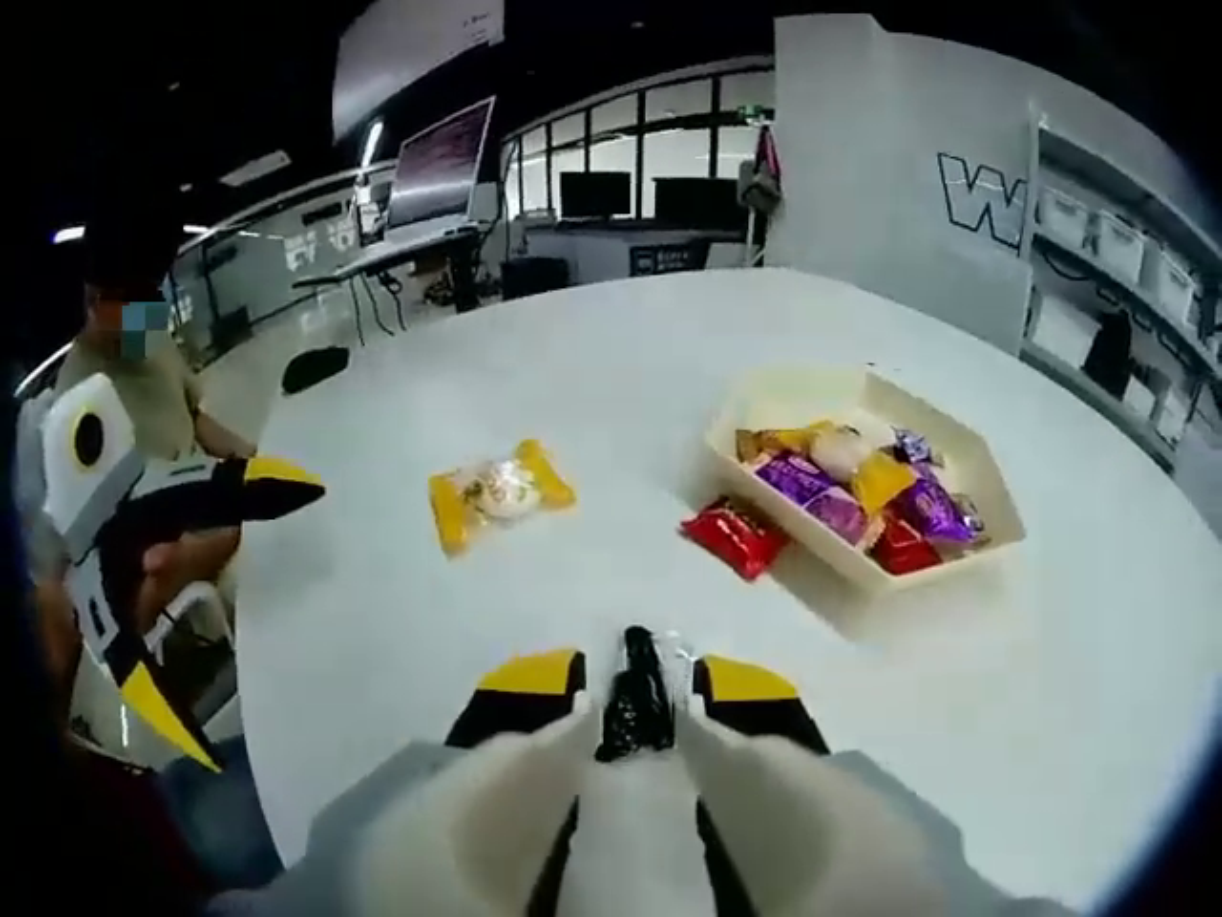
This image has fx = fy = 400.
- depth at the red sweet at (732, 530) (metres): 0.185
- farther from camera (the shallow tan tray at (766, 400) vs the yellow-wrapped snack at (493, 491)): shallow tan tray
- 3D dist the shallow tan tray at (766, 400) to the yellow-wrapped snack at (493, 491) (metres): 0.191
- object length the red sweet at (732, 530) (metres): 0.043
